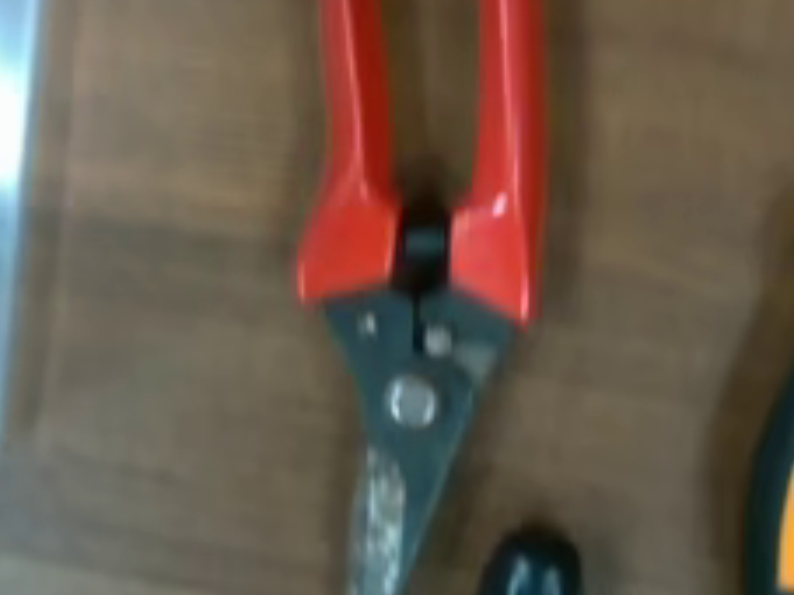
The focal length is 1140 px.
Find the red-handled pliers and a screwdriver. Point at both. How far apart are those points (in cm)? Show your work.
Red-handled pliers: pixel (421, 271), depth ≈ 23.7 cm
Screwdriver: pixel (529, 586), depth ≈ 23.4 cm
Difference in the image plane ≈ 6.9 cm
Depth difference = 23.7 - 23.4 = 0.3 cm
Distance = √(difference in the image plane² + depth difference²) = √(6.9² + 0.3²) = 6.9 cm
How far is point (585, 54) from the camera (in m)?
0.241
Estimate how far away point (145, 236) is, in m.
0.253
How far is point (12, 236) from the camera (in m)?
0.255
